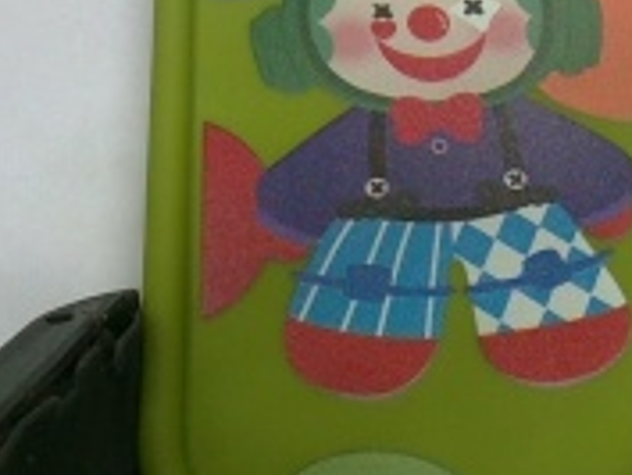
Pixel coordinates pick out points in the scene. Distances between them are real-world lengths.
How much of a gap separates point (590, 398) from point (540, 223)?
0.92 inches

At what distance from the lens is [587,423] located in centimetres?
8.7

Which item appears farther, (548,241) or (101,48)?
(101,48)

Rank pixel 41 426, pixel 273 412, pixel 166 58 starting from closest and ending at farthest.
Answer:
pixel 41 426 < pixel 273 412 < pixel 166 58

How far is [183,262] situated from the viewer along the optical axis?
96 millimetres

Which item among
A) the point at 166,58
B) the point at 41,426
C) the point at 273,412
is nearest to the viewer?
the point at 41,426

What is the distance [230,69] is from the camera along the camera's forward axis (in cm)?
11.1

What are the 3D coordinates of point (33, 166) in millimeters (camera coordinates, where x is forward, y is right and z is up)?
(120, -41, 10)

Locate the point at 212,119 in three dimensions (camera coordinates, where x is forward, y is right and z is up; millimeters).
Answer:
(108, -14, 16)

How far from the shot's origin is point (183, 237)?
0.097 metres

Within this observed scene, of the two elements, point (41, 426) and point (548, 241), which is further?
point (548, 241)

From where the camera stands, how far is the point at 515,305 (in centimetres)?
9.4

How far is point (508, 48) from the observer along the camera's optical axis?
11.0cm

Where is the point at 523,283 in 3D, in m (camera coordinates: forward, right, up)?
(0.095, 0.026, -0.006)

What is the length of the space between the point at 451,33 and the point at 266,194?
0.116ft

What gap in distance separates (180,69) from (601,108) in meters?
0.058

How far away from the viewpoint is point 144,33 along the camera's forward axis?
0.128m

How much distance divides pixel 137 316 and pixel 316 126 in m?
0.036

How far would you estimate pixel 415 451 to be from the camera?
0.087m

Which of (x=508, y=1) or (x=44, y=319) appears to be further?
(x=508, y=1)

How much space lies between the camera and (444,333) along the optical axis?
9.3 cm
